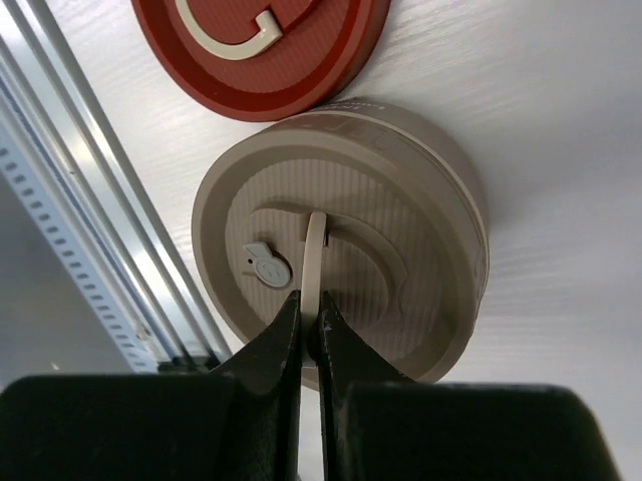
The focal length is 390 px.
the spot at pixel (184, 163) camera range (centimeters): 23.1
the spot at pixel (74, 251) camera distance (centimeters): 31.8
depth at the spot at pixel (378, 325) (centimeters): 15.2
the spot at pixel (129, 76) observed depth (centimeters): 21.6
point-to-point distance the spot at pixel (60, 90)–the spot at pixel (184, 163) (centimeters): 9.7
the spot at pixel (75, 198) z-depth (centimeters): 28.5
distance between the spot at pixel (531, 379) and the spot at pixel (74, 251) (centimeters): 33.8
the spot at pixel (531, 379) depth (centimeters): 20.6
